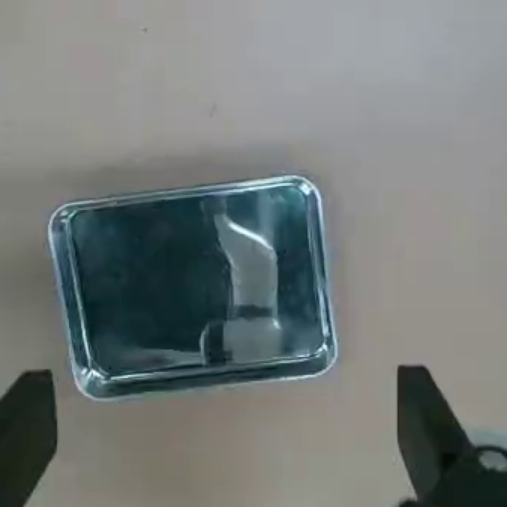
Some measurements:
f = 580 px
With respect to the gripper tips, the lateral displacement of the metal tray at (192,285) is 6.3 cm to the left.
For the fingertips to be even with the metal tray, the arm must advance 41.6 cm.
